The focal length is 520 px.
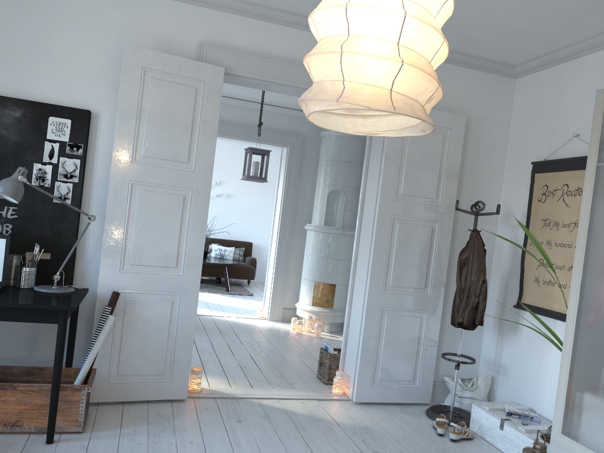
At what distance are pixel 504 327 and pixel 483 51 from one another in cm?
217

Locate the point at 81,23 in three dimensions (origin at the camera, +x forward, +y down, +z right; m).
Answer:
(3.41, -1.38, -1.44)

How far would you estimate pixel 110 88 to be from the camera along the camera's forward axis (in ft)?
11.4

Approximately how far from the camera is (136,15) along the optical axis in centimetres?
350

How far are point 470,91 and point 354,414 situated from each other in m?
2.71

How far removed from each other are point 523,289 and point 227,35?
2.88 metres

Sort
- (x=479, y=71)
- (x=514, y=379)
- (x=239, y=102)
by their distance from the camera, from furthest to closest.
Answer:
(x=239, y=102)
(x=479, y=71)
(x=514, y=379)

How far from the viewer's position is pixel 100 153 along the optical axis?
3.49m

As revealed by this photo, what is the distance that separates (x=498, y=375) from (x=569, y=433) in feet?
4.33

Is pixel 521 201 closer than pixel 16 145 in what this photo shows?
No

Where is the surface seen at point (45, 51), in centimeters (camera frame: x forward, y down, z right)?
(336, -119, -165)

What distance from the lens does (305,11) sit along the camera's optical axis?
367cm

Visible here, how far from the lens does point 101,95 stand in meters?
3.47

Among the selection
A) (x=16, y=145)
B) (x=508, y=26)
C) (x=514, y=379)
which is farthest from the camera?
(x=514, y=379)

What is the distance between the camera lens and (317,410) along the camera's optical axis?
3.82 meters

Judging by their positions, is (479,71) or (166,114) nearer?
(166,114)

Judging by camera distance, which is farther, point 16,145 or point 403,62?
point 16,145

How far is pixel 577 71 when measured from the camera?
3.74 meters

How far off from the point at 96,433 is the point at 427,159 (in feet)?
9.78

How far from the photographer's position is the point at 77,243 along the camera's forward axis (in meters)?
3.27

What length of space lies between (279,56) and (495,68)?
178 cm

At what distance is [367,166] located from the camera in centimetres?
433

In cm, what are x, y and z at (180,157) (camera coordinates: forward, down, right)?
(353, -53, -82)
